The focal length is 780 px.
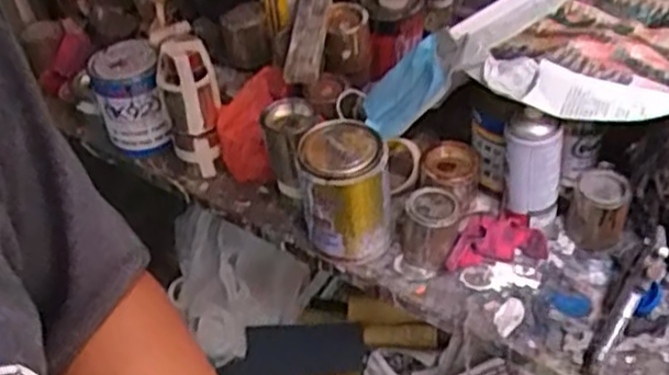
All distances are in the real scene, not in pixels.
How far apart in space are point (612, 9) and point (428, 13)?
0.31 metres

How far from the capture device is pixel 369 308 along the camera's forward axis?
4.631 feet

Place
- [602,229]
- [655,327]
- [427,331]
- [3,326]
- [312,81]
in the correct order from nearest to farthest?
[3,326] → [655,327] → [602,229] → [312,81] → [427,331]

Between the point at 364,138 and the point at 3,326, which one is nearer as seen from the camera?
the point at 3,326

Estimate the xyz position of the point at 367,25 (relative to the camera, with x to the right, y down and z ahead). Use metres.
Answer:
(0.047, -0.230, 1.100)

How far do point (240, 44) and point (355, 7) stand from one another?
0.576 ft

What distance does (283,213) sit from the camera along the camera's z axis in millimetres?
1011

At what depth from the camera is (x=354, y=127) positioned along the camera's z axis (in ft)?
2.94

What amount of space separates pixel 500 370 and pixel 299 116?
0.59 m

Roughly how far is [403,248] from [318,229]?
112 millimetres

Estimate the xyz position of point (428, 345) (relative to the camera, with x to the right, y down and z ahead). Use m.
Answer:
(0.171, 0.287, 1.395)

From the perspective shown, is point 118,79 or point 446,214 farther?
point 118,79

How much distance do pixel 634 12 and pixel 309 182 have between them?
1.556 ft

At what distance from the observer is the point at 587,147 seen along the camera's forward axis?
3.239 feet

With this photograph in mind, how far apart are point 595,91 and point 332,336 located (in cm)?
75.9

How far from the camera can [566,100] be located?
82.5 centimetres

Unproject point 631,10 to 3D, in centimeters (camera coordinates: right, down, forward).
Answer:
(37.8, -22.6, 98.1)

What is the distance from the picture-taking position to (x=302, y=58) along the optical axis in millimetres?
1026

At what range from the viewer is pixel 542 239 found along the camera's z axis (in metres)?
0.94

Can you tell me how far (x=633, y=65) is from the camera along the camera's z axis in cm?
88.7

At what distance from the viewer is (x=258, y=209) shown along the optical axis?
1028mm

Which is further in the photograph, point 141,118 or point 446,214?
point 141,118

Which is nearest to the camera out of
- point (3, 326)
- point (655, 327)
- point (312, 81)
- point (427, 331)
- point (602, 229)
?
point (3, 326)
